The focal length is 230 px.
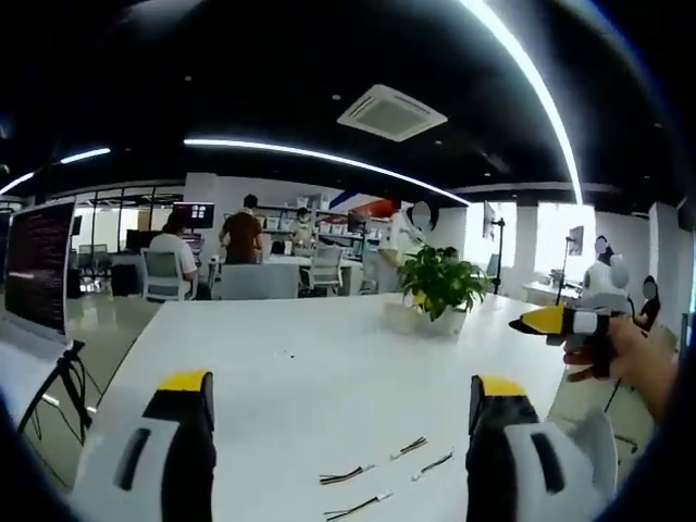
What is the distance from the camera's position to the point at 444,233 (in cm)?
602.4

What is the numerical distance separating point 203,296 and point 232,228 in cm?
89.6

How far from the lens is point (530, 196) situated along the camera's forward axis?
13.025 feet

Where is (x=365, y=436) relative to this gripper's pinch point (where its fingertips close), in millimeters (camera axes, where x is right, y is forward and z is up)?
(39, 206, -244)

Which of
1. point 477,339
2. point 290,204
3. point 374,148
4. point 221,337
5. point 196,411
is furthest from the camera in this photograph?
point 290,204

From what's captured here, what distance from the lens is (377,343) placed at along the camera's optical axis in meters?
0.76

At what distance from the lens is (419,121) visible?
2261mm

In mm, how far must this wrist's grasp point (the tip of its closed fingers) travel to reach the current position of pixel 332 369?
489

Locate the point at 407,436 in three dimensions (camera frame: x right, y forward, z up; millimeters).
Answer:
(112, 327, -301)

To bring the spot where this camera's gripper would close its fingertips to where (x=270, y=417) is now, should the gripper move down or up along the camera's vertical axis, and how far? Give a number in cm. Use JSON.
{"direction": "down", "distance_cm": 22.6}

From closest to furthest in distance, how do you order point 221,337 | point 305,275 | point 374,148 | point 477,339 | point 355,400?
1. point 355,400
2. point 221,337
3. point 477,339
4. point 305,275
5. point 374,148

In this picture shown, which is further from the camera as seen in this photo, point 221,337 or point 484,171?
point 484,171

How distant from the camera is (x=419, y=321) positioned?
0.86 m

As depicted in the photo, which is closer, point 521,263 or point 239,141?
point 239,141

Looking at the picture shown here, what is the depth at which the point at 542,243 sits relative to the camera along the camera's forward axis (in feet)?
12.16

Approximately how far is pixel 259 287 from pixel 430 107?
267.4 cm

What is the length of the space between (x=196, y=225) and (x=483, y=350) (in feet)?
11.03

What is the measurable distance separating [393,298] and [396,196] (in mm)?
5306

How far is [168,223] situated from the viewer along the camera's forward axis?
1685 millimetres

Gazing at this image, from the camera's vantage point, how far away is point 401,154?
12.695ft

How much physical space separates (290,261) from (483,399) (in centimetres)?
319.4

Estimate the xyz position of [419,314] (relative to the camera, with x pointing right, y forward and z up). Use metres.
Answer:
(0.288, 0.858, -0.173)

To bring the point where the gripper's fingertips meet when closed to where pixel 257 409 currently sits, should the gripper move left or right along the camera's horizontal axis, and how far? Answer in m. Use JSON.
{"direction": "left", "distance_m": 0.172}

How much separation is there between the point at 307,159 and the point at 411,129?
263.3cm

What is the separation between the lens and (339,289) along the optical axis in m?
3.38

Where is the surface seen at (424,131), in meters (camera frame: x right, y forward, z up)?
(1.061, 2.546, 1.875)

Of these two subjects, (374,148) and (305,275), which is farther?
(374,148)
